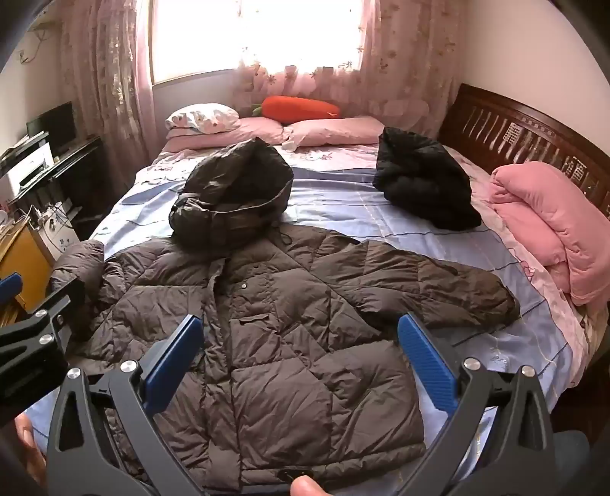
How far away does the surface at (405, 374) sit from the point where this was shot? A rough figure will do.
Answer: Approximately 29cm
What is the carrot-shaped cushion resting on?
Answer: It is resting on the pink pillows at the window end of the bed.
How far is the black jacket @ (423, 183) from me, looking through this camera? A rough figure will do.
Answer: Approximately 61cm
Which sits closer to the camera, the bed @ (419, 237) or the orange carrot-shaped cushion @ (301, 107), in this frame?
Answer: The bed
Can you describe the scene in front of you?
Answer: I'm in a bedroom, facing a bed with clothing and bedding spread over it beneath a bright, curtained window. Gripper jaws with blue pads reach in from both sides at the bottom of the view. To the left there is a cluttered desk area with a dark monitor.
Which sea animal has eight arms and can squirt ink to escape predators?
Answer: An octopus.
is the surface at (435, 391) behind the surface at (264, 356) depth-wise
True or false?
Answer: False
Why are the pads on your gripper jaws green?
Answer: They aren't green; they're blue.
